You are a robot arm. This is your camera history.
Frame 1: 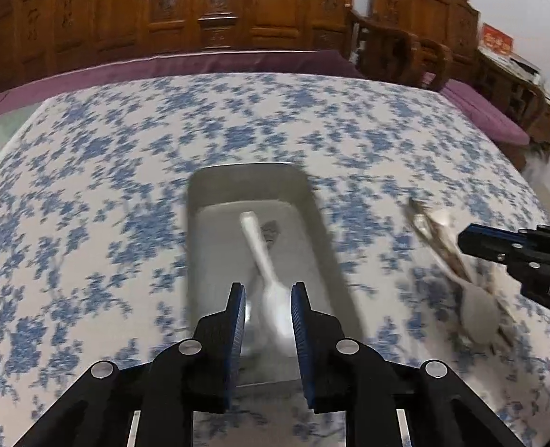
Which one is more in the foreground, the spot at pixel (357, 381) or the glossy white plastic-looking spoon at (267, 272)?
the spot at pixel (357, 381)
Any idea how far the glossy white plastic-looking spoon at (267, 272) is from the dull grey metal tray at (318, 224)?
around 6.5 cm
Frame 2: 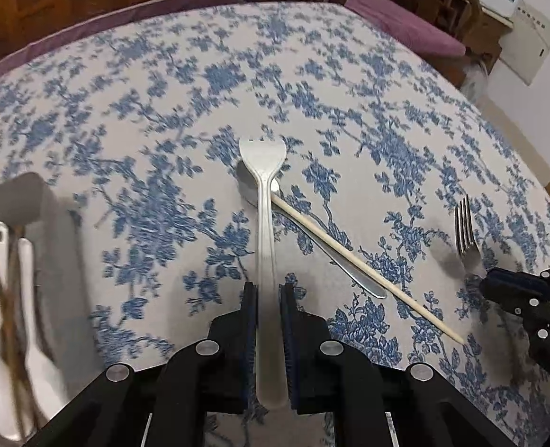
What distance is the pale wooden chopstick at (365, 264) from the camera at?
around 19.7 cm
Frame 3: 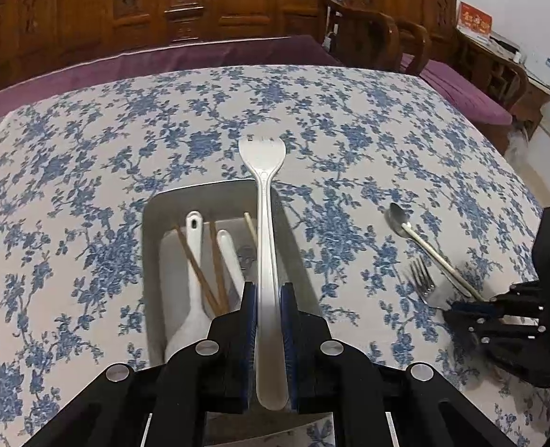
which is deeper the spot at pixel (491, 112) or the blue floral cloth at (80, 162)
the spot at pixel (491, 112)
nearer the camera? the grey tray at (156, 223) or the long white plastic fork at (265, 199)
the long white plastic fork
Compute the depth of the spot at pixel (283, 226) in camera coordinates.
around 26.0 cm
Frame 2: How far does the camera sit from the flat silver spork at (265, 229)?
around 15.1 cm
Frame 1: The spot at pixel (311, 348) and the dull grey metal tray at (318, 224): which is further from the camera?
the dull grey metal tray at (318, 224)
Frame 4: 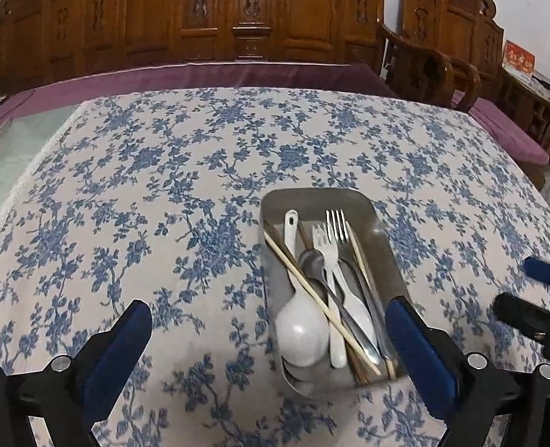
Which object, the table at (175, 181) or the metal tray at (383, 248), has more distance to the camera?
the table
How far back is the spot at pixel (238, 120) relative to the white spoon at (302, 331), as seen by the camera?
around 27.9 cm
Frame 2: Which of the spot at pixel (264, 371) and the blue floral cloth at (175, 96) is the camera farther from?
the blue floral cloth at (175, 96)
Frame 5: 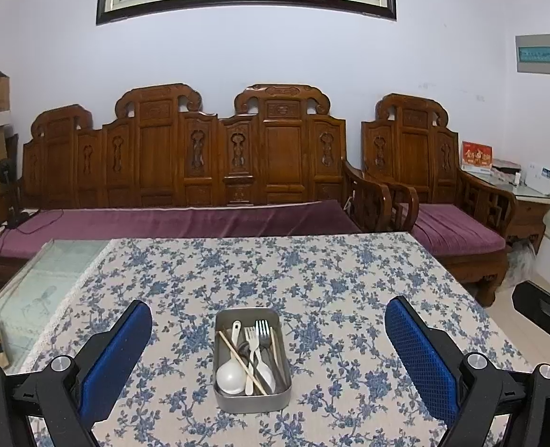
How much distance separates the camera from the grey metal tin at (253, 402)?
around 38.0 cm
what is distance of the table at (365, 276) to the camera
around 76.2 cm
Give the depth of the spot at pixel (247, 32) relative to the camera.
around 135.6 cm
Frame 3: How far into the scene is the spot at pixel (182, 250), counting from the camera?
around 27.3 cm
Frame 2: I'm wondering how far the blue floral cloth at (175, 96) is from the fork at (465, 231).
around 30.1 cm
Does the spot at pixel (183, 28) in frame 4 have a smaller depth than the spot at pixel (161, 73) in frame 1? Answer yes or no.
no
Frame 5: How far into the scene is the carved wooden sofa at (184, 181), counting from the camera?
around 153.1 cm
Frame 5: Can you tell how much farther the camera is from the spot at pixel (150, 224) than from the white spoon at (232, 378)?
around 86.9 cm
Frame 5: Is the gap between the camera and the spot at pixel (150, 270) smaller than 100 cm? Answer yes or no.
yes
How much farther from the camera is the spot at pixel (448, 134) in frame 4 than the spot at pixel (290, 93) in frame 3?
7.5 cm
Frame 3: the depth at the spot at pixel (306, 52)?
around 95.1 cm
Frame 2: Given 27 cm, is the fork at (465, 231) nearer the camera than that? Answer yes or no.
yes
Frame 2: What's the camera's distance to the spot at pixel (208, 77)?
around 30.4 cm
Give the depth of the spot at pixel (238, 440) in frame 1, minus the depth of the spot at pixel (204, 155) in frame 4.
-25.9 cm
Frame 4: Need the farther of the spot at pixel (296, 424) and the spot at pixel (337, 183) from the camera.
the spot at pixel (337, 183)
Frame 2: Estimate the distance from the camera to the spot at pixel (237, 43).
around 35.7 cm
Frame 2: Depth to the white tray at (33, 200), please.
around 16.7 cm
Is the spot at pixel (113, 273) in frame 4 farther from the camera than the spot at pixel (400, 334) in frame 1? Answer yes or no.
yes
